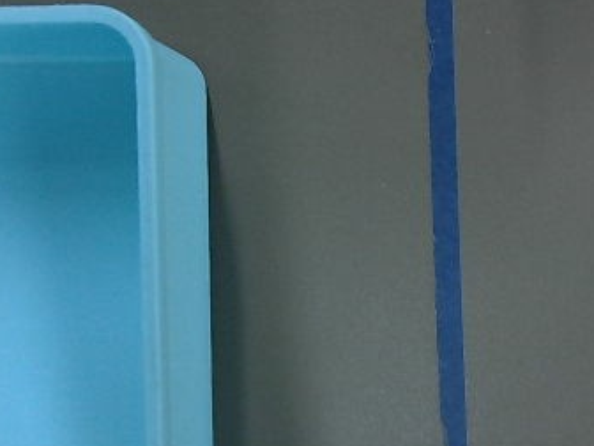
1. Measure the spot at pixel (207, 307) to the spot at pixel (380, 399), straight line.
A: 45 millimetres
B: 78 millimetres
B
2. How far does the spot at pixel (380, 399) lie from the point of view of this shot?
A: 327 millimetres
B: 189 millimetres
A
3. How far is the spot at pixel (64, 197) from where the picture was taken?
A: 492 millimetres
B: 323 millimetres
B
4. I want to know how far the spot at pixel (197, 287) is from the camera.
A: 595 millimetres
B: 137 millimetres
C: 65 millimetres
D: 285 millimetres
D
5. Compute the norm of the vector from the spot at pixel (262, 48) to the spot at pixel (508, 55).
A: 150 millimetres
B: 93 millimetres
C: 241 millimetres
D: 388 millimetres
B
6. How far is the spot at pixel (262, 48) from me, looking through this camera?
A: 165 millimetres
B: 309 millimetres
B
